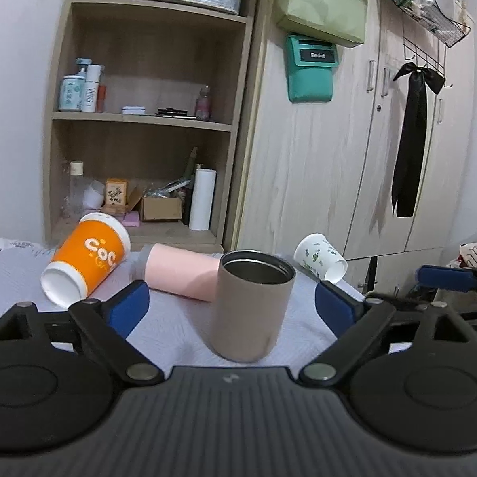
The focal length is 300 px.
**Counting the small white printed cup near <316, 255> and the orange cup near <98, 244>, how many lie further left in the image than the orange cup near <98, 244>: none or one?**
none

**To push the small white printed cup near <316, 255> away from the orange cup near <98, 244>, should I put my hand on the right or left side of the small white printed cup near <316, 255>, as seen from the camera?**
left

